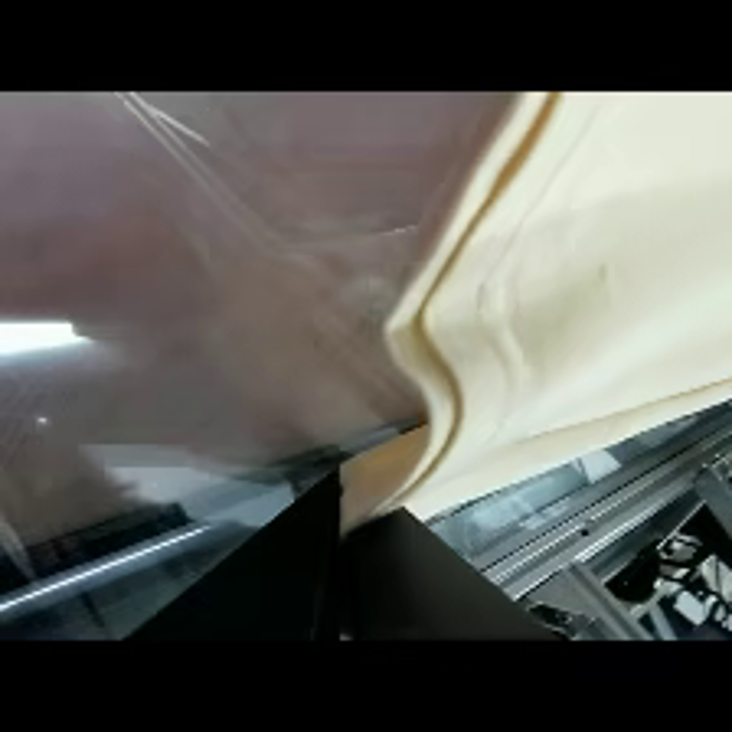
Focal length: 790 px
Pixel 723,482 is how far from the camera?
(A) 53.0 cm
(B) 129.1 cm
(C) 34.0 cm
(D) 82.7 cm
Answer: A
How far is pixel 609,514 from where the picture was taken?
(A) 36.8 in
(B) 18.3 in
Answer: B
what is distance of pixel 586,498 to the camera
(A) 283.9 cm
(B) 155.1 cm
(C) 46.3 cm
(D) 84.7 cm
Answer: C
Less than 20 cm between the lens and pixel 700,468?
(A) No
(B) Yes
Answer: A
